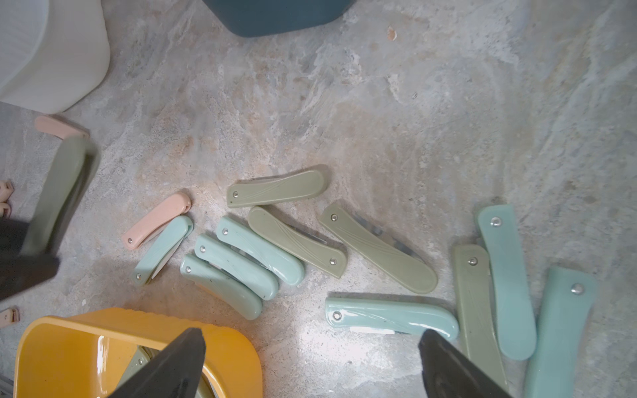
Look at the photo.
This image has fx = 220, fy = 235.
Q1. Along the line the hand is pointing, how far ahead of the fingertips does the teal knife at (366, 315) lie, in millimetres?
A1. 60mm

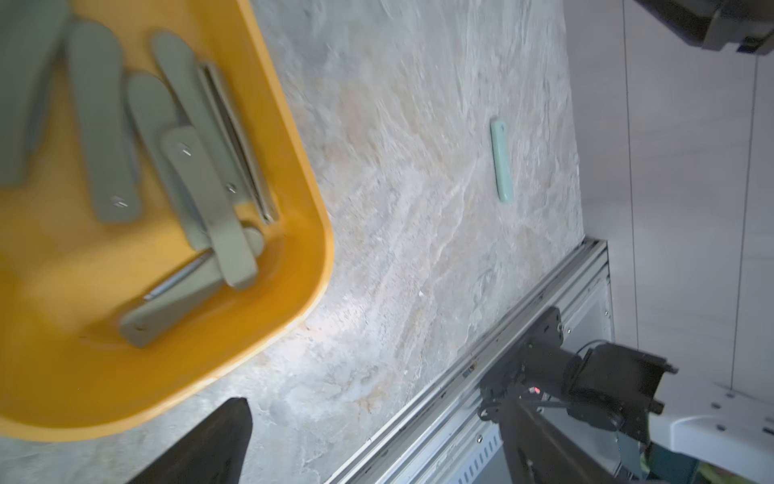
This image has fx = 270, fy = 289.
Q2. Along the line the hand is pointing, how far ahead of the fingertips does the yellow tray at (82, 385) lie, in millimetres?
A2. 32mm

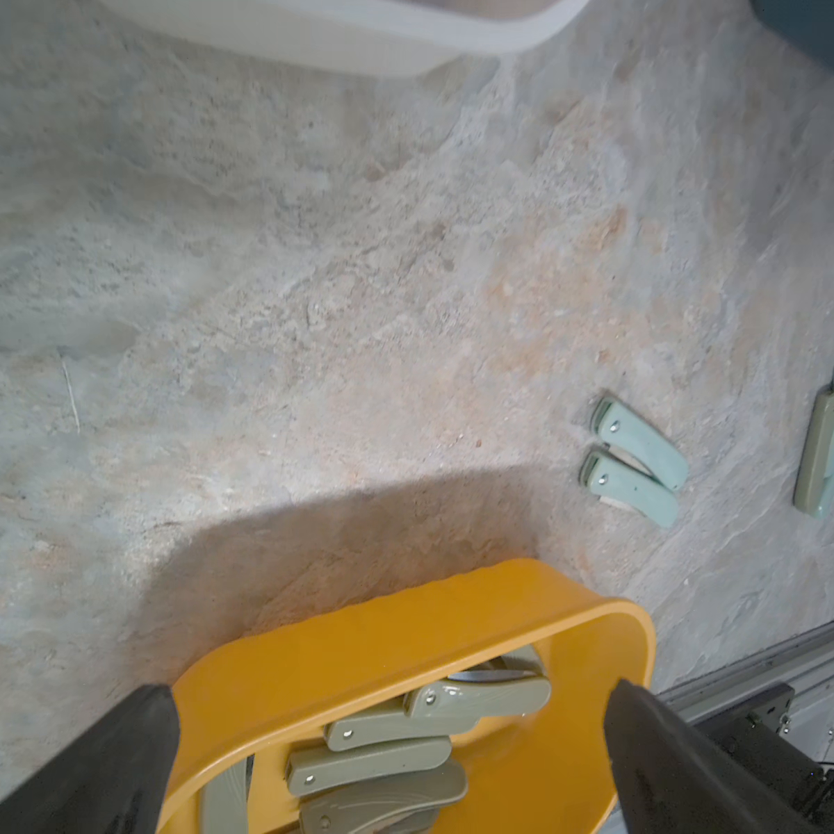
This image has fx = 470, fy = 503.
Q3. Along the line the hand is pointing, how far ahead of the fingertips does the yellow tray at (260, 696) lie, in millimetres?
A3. 44mm

